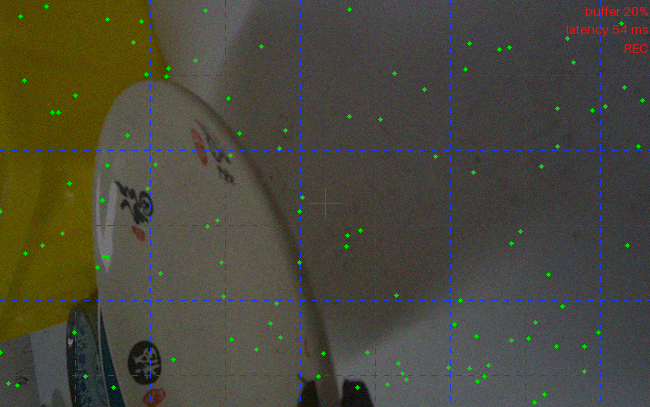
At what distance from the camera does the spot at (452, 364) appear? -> 0.14 m
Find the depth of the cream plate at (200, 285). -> 0.16 m
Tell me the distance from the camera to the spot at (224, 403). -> 0.16 m
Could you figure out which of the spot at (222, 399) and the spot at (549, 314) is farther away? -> the spot at (222, 399)
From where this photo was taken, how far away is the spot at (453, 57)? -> 0.13 m
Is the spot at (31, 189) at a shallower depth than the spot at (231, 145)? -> no
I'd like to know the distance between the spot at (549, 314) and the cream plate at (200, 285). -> 0.13 m
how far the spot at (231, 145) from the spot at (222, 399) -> 0.11 m
